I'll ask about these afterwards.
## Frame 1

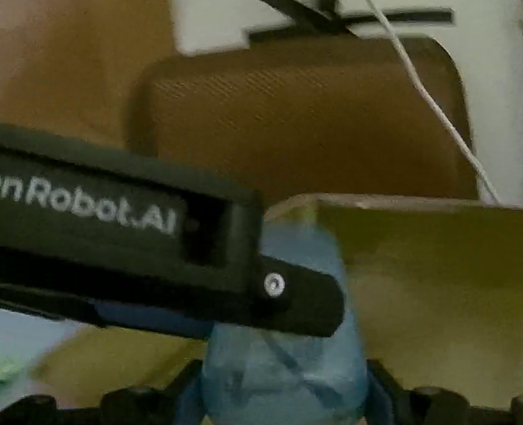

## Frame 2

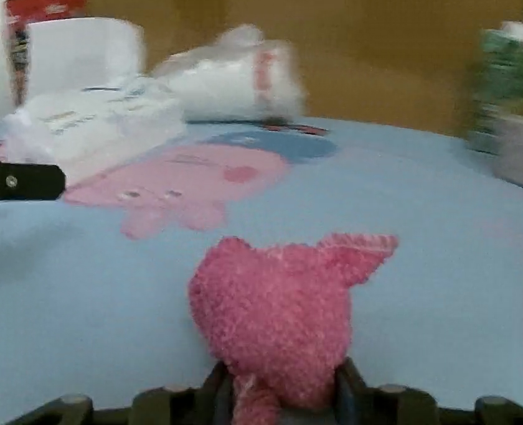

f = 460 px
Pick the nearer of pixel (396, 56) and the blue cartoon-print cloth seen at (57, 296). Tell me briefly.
That would be the blue cartoon-print cloth seen at (57, 296).
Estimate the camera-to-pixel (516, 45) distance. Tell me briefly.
Close to 361 mm.
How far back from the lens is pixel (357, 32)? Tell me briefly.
The camera is 495 mm from pixel (357, 32).
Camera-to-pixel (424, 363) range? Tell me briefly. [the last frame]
Somewhere near 162 mm.
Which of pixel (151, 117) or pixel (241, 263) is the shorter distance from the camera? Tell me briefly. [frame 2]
Pixel (241, 263) is closer.
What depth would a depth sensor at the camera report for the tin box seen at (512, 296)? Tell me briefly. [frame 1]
Approximately 313 mm.
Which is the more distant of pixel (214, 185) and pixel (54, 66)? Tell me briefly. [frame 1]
Pixel (54, 66) lies farther out.
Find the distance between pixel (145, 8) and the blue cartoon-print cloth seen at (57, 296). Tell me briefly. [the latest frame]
Just about 528 mm.
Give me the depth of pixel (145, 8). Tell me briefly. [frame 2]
That's 621 mm.
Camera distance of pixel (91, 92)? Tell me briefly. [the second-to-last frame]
Approximately 479 mm.
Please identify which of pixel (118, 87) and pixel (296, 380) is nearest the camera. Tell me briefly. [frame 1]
Pixel (296, 380) is in front.
